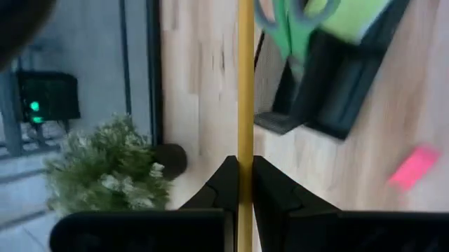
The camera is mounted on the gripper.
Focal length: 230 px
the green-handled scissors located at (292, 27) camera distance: 19 cm
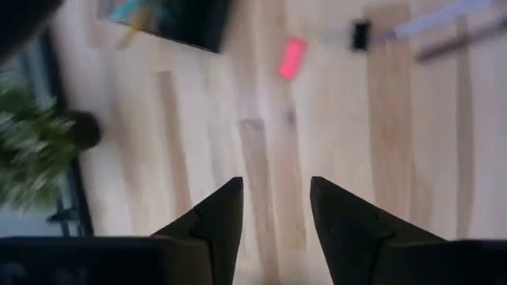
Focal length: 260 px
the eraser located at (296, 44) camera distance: 32 cm
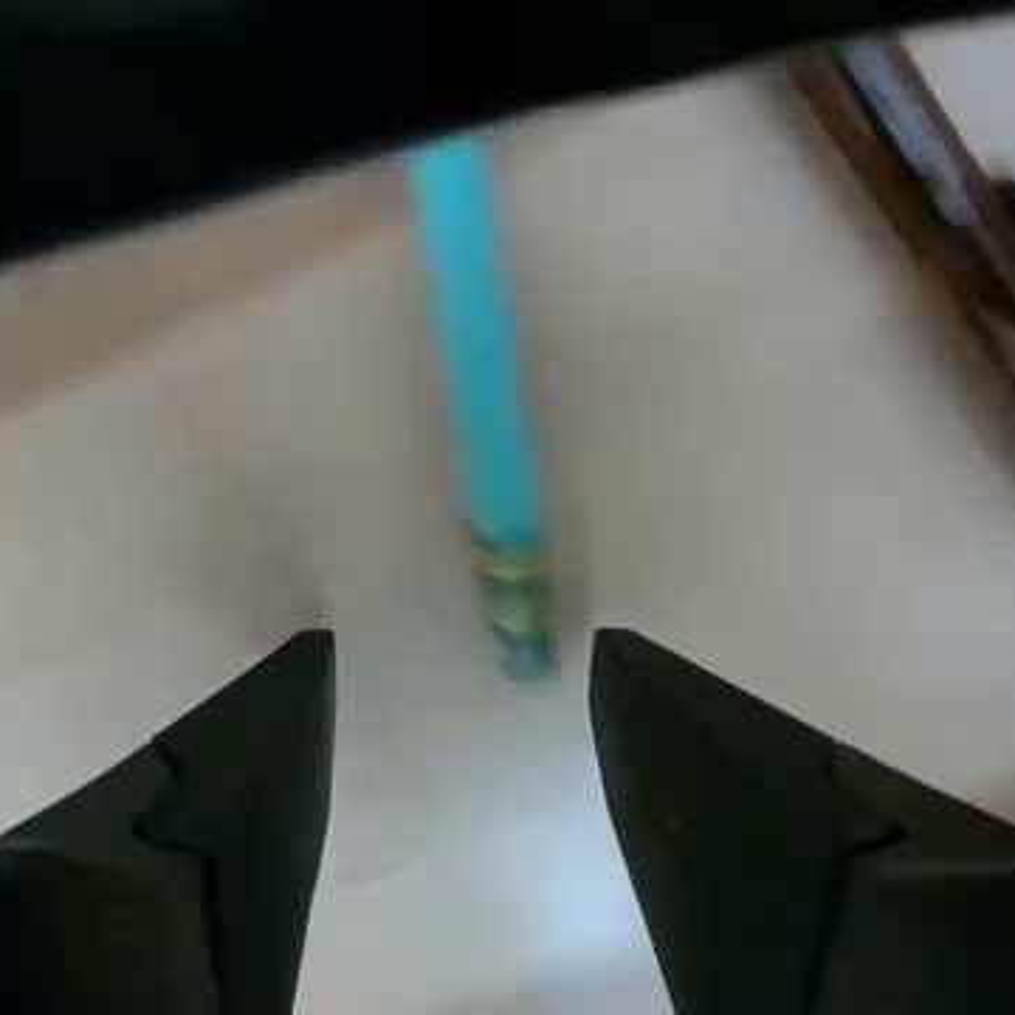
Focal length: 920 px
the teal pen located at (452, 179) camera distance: 9 cm
